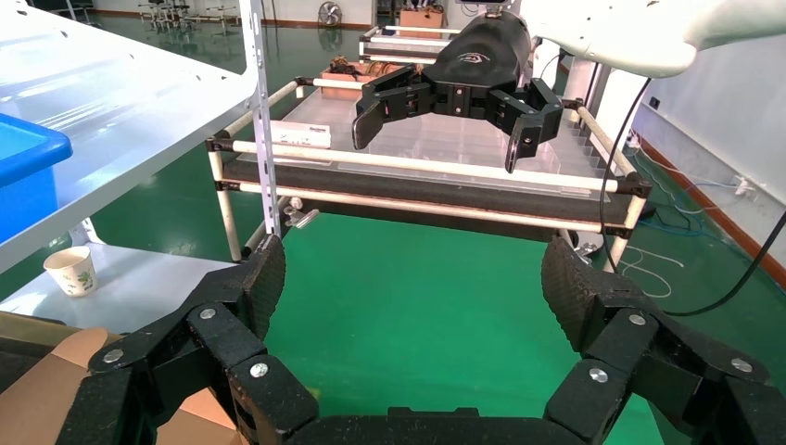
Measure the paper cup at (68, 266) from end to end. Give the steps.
True size ≈ 9.6 cm
Opposite edges: (64, 249), (75, 296)
Size in the image = √((75 - 64)² + (296 - 249)²) = 48 px
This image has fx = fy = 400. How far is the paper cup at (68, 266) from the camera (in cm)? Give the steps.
Depth = focal length · true size / size in the image = 400 · 9.6 / 48 = 80.0 cm
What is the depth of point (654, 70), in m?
0.49
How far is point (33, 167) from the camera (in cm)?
28.7
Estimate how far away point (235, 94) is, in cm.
59.0
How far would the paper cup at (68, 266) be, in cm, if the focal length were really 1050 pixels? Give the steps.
Depth = focal length · true size / size in the image = 1050 · 9.6 / 48 = 210.0 cm
